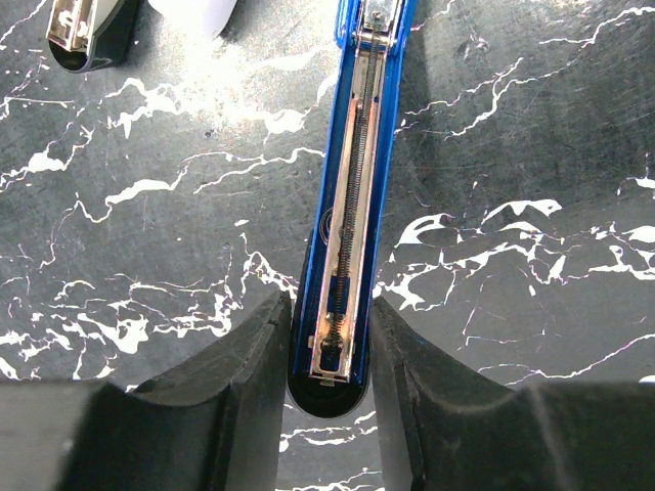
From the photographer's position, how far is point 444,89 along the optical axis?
201 mm

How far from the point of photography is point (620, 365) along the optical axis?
0.738ft

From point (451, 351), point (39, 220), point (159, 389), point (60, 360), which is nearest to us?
point (159, 389)

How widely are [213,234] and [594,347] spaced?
8.57 inches

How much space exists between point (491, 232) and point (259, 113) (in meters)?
0.13

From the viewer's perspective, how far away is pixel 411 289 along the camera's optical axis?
242 mm

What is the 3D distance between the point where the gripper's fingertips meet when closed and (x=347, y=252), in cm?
1.8

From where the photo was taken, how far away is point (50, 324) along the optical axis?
33.0 centimetres

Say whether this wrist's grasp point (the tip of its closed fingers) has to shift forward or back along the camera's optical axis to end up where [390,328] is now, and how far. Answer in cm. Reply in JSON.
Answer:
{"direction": "back", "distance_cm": 4.3}

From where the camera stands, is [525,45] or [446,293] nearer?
[525,45]

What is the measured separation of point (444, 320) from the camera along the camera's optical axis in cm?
24.3

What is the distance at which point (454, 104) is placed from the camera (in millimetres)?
202

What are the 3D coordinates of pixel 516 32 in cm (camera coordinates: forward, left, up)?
(18.5, -8.0, 9.0)

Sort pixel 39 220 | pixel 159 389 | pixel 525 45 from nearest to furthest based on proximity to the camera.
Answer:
1. pixel 159 389
2. pixel 525 45
3. pixel 39 220

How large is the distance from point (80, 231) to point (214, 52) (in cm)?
15.1

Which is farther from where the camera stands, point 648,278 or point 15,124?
point 15,124

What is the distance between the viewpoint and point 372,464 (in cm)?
29.8

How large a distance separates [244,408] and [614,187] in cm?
20.0

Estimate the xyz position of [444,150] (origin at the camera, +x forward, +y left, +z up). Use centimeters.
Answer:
(21.0, -5.6, 4.5)

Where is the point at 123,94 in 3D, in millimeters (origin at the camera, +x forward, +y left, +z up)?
(244, 112, 83)

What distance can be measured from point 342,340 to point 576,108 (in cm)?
14.6

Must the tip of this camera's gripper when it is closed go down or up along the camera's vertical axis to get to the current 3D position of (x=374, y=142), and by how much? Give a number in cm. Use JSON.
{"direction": "up", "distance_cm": 5.7}

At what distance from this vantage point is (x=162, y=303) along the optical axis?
11.52 inches

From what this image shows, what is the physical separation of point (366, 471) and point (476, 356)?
122mm

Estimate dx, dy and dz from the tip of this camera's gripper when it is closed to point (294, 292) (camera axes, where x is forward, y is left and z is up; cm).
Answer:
(11.3, 2.0, -0.8)

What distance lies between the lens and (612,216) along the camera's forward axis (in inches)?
7.90
